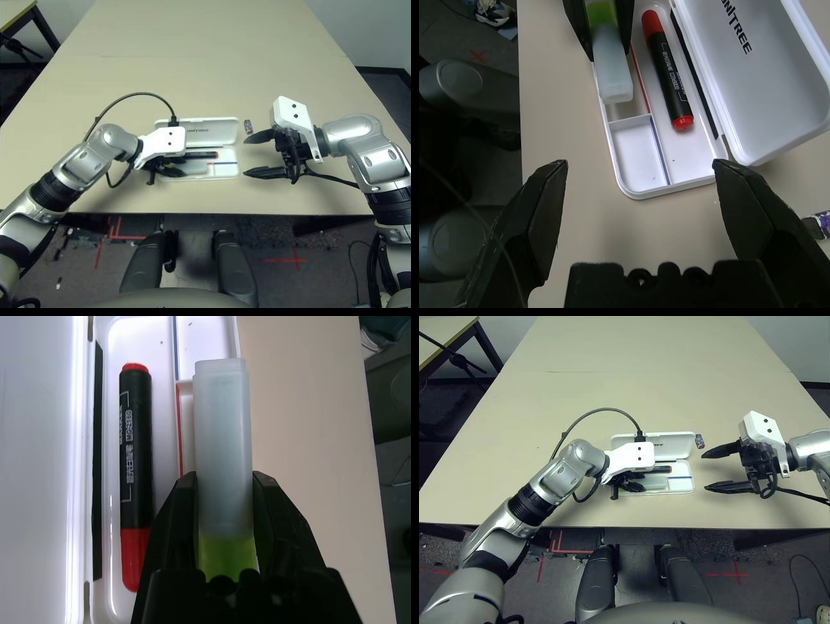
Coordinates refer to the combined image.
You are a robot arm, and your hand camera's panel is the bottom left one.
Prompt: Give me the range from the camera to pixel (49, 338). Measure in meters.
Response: 0.128 meters

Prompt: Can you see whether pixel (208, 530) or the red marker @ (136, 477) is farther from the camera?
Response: the red marker @ (136, 477)

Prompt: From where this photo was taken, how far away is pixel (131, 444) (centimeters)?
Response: 13.6 centimeters

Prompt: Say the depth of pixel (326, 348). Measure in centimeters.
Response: 15.7 centimeters

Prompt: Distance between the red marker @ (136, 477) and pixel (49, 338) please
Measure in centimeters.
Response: 8.3 centimeters

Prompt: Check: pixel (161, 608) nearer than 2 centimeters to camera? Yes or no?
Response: no

